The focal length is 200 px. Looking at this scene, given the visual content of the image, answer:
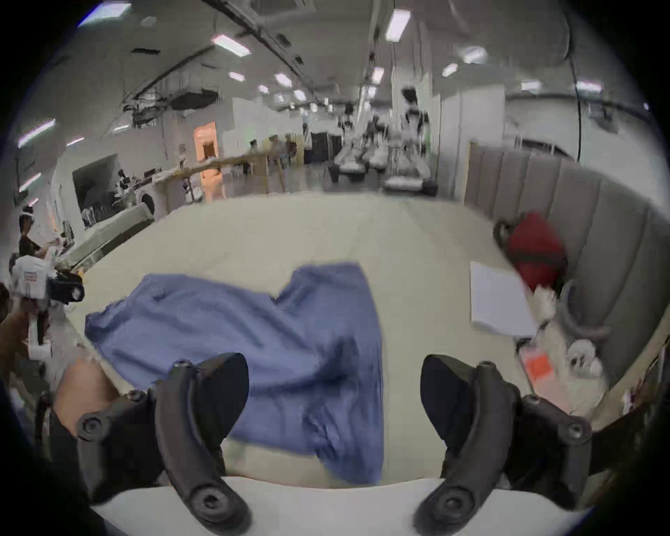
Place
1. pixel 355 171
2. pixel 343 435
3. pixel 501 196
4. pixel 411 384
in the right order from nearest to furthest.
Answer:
pixel 343 435 → pixel 411 384 → pixel 501 196 → pixel 355 171

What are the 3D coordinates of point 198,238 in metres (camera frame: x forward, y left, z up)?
(0.640, 0.529, 0.112)

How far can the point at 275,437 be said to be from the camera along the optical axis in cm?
16.6

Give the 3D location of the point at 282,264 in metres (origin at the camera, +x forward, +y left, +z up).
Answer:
(0.468, 0.128, 0.008)

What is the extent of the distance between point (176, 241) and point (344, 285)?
2.421ft

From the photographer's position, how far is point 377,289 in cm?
39.0

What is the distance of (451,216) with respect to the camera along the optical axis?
2.442 feet

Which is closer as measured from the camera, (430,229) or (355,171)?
(430,229)

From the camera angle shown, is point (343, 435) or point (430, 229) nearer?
point (343, 435)

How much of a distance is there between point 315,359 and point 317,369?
21 mm

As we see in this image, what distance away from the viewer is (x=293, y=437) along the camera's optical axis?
16.8 cm

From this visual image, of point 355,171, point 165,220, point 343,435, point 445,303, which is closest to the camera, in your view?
point 343,435

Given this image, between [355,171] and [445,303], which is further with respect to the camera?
[355,171]

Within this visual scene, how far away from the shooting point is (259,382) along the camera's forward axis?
8.76 inches

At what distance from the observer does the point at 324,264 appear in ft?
1.495

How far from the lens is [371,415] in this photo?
19.4 centimetres

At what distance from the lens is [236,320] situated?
320 mm

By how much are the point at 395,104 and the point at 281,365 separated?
248.18 inches

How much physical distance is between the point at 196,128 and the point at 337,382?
8950 mm

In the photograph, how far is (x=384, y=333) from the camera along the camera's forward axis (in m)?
0.301

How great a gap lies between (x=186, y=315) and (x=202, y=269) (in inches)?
6.80

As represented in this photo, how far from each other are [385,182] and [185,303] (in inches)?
98.85

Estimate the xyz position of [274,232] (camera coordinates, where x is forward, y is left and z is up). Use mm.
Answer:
(633, 201, 117)
